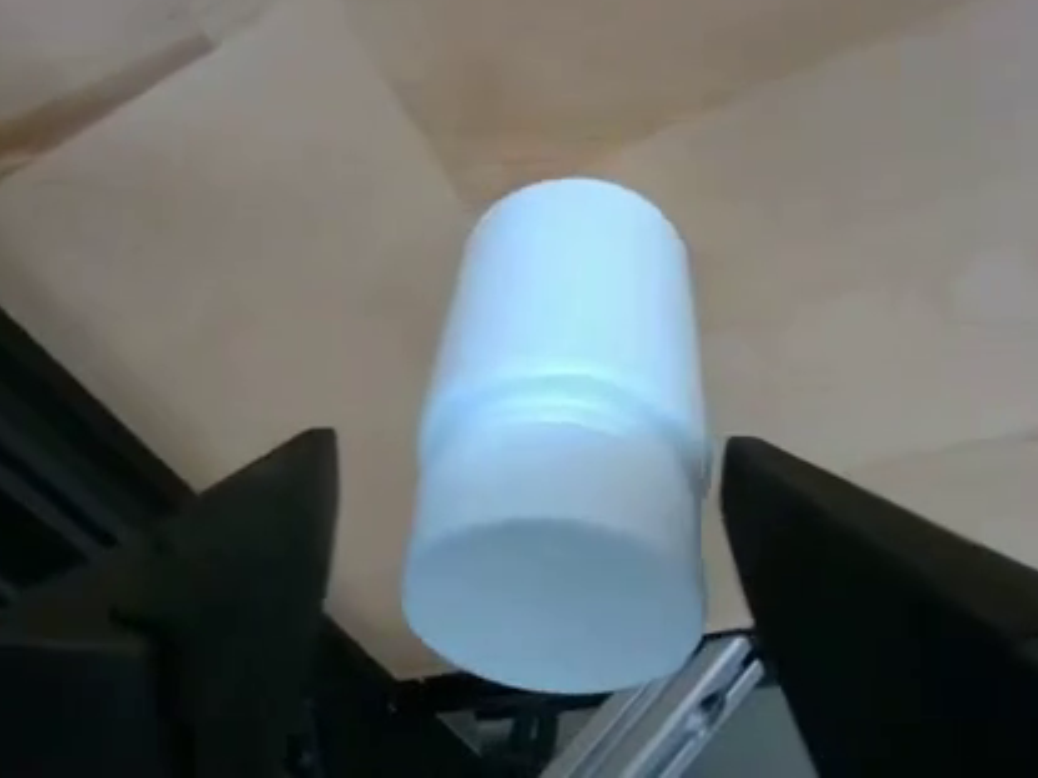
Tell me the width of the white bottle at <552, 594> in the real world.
4.0 cm
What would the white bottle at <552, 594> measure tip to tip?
8.2 cm
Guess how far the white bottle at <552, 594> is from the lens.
10.4 cm
